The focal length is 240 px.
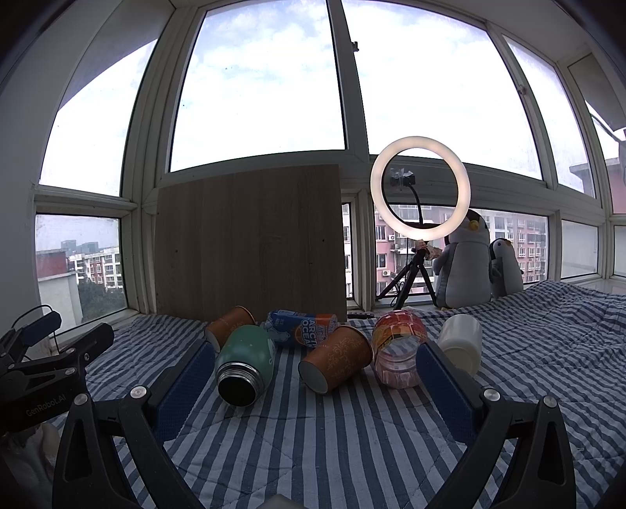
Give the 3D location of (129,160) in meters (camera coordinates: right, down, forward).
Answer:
(-0.637, -0.382, 0.586)

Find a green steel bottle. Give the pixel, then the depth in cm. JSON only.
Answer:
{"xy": [245, 360], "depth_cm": 26.2}

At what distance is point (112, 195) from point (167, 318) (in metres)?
0.42

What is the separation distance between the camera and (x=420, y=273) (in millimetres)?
608

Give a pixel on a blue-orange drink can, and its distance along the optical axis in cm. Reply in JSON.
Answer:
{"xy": [303, 327], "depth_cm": 40.7}

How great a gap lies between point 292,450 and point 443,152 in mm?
581

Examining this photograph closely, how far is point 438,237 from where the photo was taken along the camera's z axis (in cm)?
52.2

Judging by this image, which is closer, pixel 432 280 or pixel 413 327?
pixel 413 327

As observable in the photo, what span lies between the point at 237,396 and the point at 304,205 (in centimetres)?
47.6

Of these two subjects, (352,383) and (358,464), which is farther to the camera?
(352,383)

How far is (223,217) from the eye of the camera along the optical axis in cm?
60.7

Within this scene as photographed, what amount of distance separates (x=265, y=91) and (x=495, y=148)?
86.2cm

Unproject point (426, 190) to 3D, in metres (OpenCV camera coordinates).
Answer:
(0.316, -0.226, 0.601)

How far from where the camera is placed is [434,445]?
0.544 ft

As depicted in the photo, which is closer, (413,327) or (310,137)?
(413,327)

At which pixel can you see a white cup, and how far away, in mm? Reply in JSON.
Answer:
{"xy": [462, 345], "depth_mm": 253}

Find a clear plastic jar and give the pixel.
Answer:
(397, 349)

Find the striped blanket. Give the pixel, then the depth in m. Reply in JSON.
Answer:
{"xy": [313, 450], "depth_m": 0.183}

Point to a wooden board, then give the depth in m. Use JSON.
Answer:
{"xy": [250, 239], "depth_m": 0.603}

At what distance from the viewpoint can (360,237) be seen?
660mm

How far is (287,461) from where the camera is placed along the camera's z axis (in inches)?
6.67

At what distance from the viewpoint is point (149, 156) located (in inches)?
24.58

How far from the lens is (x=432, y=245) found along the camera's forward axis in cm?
58.9
